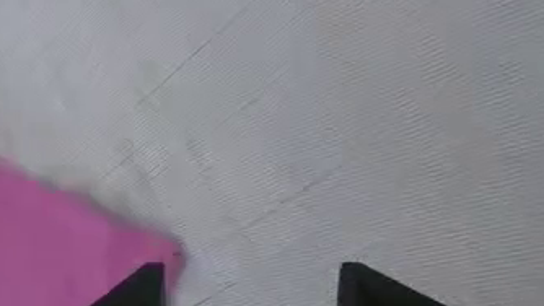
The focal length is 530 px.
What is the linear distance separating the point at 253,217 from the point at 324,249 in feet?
0.080

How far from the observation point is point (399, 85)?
0.148 m

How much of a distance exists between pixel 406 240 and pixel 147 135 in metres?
0.090

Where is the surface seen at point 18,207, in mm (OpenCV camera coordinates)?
(-101, 22, 200)

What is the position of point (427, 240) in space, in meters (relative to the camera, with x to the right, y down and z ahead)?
(0.041, 0.023, 0.144)

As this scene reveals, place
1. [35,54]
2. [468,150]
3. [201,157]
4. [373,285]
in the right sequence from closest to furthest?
[373,285]
[468,150]
[201,157]
[35,54]

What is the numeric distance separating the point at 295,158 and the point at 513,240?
0.198 feet

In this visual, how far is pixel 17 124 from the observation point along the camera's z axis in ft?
0.665

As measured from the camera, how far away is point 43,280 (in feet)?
0.640

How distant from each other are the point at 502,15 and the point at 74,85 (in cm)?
14.0

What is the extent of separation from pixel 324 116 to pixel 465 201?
4.4 cm

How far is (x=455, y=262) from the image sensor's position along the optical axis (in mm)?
141

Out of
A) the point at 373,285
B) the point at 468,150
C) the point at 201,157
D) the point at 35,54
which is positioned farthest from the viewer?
the point at 35,54

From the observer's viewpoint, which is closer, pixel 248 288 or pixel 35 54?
pixel 248 288

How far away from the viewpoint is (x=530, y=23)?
5.40 inches

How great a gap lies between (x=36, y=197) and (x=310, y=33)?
12.1 cm

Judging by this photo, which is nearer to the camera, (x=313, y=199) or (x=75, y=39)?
(x=313, y=199)

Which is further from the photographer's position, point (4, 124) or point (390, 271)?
point (4, 124)

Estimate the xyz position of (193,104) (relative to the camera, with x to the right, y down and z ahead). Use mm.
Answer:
(-26, -15, 172)

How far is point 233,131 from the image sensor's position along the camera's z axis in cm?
16.7

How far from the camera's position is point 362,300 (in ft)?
0.309

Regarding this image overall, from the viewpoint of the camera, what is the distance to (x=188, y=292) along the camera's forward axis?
171 mm

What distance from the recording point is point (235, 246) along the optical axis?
16.5 cm
